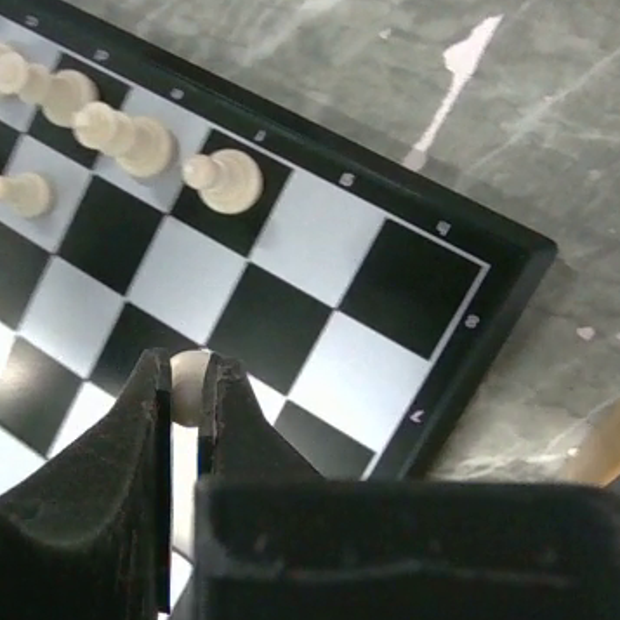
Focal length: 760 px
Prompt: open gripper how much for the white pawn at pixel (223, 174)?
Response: 1.9cm

